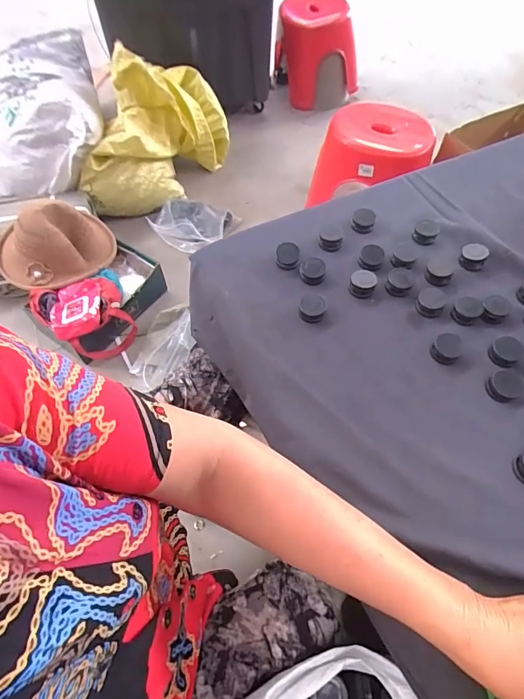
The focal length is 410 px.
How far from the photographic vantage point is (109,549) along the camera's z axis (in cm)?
26.1

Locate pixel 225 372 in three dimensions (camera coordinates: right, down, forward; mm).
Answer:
(-48, 31, 538)

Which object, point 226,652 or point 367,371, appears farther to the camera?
point 367,371

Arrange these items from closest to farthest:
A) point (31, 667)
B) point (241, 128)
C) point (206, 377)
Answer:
point (31, 667) → point (206, 377) → point (241, 128)

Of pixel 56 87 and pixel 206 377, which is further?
pixel 56 87

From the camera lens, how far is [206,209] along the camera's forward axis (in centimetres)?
122.8

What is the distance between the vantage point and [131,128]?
121.3 centimetres

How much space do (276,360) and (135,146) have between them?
0.973m

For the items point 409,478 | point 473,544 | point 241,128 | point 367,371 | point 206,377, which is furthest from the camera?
point 241,128

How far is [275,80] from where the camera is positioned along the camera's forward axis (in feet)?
6.110

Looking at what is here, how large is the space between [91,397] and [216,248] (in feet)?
1.167

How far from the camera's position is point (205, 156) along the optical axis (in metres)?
1.337

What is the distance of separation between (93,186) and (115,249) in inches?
8.53

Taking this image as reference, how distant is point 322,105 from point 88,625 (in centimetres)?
219.3

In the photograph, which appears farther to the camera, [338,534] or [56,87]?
[56,87]

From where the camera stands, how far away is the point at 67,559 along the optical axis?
0.759 ft

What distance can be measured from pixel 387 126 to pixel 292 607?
1.190 meters

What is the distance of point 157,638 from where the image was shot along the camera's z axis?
0.317 metres

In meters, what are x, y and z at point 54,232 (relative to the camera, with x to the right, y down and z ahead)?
(-0.502, -0.283, 0.983)

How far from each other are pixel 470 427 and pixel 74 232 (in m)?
1.006

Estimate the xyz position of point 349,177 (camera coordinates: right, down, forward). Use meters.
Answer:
(0.256, -0.502, 1.183)

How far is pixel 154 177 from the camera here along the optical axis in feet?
4.074

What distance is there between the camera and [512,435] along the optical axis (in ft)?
1.424
